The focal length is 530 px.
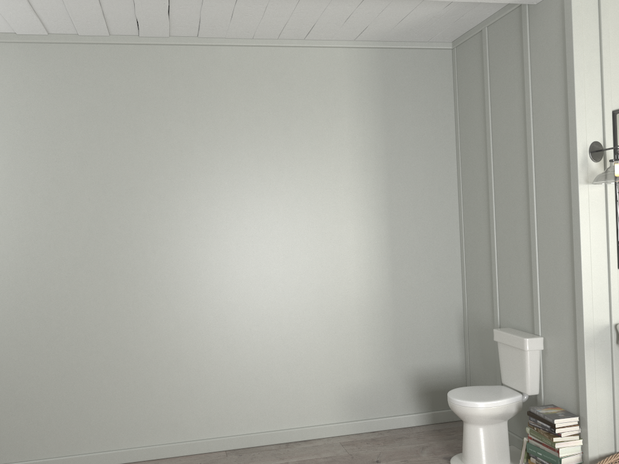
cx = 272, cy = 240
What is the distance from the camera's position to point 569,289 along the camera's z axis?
2.89 m

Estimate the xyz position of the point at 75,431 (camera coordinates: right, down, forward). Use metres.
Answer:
(-1.27, 1.23, 3.45)

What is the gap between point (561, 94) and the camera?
2.87 meters

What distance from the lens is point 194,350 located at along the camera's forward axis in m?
3.58

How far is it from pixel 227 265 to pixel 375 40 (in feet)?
6.22

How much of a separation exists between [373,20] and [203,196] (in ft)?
5.16

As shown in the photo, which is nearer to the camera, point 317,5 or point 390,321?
point 317,5

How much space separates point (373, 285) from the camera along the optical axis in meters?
3.82

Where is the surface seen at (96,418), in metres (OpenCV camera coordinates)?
(-1.14, 1.16, 3.47)

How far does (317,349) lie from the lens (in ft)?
12.3

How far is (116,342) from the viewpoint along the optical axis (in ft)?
11.4

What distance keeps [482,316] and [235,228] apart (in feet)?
5.98

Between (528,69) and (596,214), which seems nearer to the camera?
(596,214)

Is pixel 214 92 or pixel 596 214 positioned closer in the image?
pixel 596 214

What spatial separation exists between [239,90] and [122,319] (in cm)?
171

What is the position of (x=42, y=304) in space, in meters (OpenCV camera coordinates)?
(-1.46, 0.41, 3.40)

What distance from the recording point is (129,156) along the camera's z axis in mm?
3487

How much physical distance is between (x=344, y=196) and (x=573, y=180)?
1.44 meters

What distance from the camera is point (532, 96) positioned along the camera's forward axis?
3095mm

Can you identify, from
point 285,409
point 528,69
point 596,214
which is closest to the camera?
point 596,214

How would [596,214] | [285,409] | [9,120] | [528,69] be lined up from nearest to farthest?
[596,214], [528,69], [9,120], [285,409]

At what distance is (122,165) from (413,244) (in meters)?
2.10

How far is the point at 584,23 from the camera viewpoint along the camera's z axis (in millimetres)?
2779
